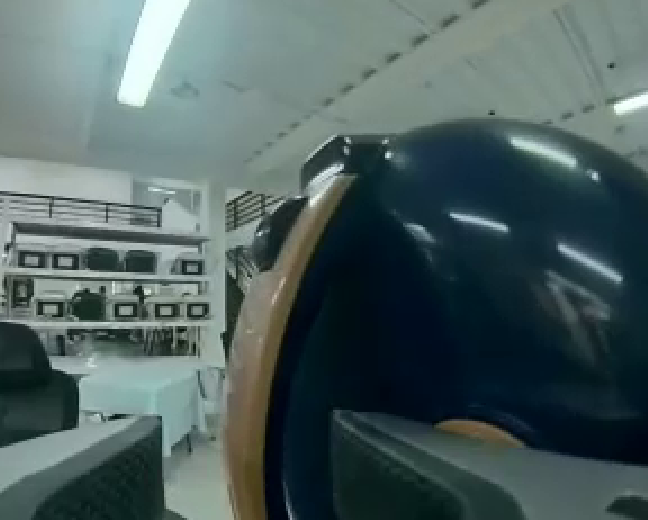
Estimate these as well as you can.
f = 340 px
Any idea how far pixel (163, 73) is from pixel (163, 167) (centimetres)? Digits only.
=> 137
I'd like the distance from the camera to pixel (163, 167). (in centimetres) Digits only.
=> 328
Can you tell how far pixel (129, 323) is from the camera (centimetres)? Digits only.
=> 260
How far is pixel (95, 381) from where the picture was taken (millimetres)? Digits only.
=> 1816
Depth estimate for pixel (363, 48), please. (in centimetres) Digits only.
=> 216
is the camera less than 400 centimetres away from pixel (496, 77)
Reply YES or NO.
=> YES.
